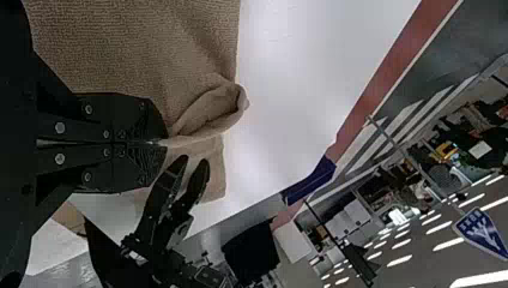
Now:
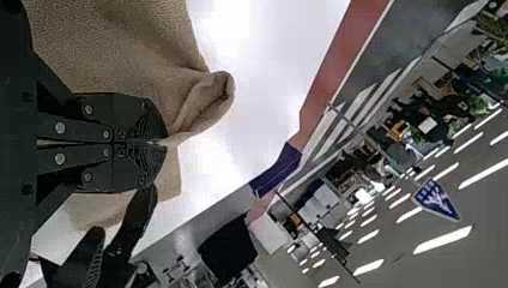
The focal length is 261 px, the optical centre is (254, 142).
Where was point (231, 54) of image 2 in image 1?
[284, 77]
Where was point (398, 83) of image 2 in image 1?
[448, 101]
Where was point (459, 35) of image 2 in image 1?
out of view
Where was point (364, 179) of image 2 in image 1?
[400, 199]
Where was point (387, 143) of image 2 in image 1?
[429, 164]
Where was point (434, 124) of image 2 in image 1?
[488, 149]
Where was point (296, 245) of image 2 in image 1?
[320, 258]
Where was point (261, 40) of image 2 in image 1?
[312, 65]
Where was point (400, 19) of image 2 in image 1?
[457, 34]
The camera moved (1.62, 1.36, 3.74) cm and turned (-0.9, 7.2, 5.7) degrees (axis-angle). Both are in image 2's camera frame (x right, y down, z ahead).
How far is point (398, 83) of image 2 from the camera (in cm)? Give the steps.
Match in image 1: (448, 101)
Lens distortion: small
Without the rotation = (448, 101) rotated by (0.9, -7.2, -5.7) degrees = (397, 84)
Parallax in x = 397 − 398 = -1 px, too small to triangulate
Depth ≈ 574.4 cm
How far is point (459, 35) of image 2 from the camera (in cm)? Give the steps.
Match in image 1: out of view, so can't triangulate
Depth ≈ 613.1 cm
